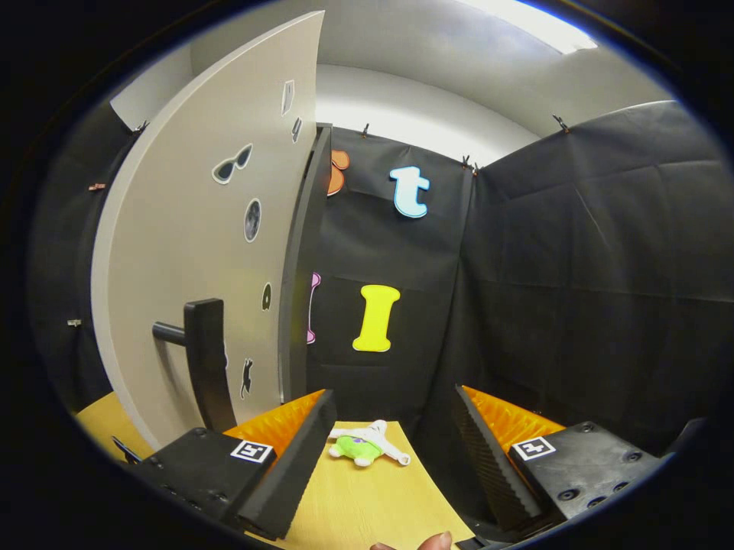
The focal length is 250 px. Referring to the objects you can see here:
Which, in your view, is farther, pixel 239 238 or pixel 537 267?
pixel 537 267

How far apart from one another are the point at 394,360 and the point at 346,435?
538mm

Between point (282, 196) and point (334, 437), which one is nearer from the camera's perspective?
point (282, 196)

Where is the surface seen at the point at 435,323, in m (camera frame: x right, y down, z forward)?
(0.329, 0.268, 1.134)

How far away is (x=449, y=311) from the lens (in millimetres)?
1142

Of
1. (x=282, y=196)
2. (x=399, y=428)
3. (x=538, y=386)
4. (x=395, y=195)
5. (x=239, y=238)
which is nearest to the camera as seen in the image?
(x=239, y=238)

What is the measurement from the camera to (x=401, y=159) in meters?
1.031

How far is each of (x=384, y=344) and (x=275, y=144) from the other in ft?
3.336

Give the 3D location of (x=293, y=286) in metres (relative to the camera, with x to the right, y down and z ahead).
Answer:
(-0.133, 0.022, 0.428)

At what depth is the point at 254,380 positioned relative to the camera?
258 millimetres

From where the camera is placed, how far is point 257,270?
26.3cm

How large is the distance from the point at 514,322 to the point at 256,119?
916 mm

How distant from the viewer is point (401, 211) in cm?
103.4

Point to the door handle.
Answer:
(205, 359)

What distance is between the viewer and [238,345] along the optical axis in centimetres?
21.0

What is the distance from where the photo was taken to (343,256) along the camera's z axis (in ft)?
3.264

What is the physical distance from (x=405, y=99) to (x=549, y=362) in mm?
1553

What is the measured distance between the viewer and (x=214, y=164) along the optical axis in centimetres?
11.9
